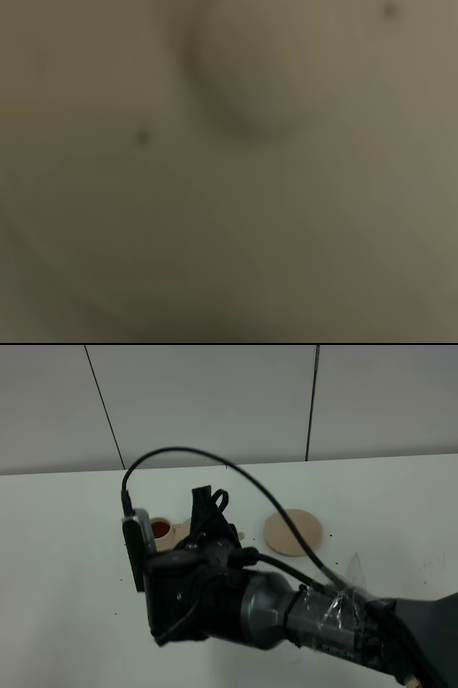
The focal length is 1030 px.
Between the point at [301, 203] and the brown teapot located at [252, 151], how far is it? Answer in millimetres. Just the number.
8

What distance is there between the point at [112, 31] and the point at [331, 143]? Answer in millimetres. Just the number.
28

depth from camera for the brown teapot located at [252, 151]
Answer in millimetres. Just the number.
120

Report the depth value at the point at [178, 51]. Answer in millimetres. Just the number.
120

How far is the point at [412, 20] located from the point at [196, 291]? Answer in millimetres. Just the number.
41

